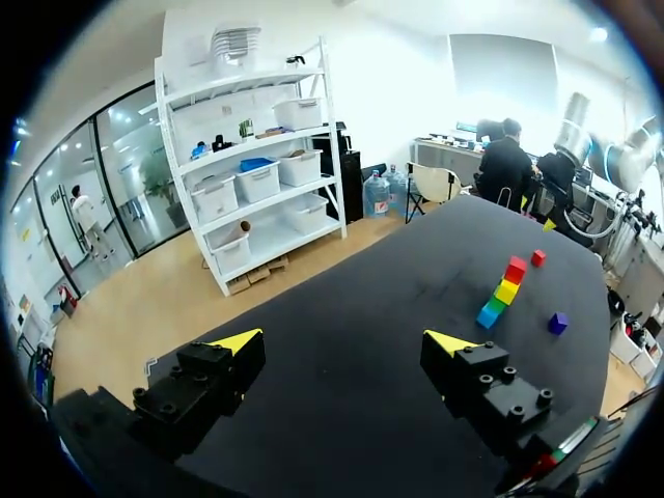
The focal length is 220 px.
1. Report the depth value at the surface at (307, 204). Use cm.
Its depth is about 175.2 cm.
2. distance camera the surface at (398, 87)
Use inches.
It's roughly 81.2 in from the lens.
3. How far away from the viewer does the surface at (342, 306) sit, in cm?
About 38.8 cm from the camera.
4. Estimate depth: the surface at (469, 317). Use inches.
Around 13.0 in.
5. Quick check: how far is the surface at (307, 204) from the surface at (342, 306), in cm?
Somewhere around 147.9 cm.
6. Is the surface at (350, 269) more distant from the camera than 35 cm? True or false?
True.
